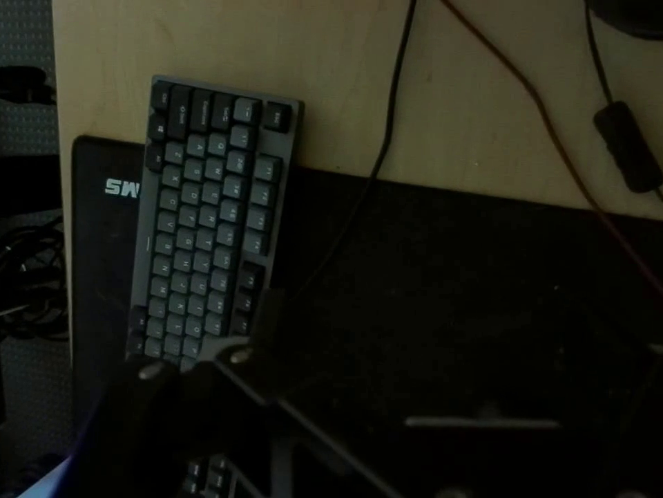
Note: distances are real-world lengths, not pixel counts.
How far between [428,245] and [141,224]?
23.7 cm

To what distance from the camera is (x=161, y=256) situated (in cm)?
42.1

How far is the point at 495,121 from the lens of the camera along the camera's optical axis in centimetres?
35.3

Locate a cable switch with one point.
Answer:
[628, 146]

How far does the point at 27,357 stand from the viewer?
5.292 feet

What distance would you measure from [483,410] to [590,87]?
0.24 meters

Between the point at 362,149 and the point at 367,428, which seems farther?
the point at 362,149

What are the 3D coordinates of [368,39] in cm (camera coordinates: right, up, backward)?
(2.7, 15.1, -36.6)

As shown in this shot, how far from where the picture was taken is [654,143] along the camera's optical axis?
1.085 ft

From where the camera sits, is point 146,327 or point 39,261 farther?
point 39,261

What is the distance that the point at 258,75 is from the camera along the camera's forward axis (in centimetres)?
39.5

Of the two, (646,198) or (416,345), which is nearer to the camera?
(646,198)

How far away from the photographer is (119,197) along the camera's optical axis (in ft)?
1.48

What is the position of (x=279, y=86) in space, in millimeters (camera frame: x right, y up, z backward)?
(-40, 125, -392)

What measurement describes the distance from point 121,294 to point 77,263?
5.4 cm

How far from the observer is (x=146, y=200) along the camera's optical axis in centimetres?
41.9

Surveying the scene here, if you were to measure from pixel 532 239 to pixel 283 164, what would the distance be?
0.19m

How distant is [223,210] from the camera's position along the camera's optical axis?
388 millimetres
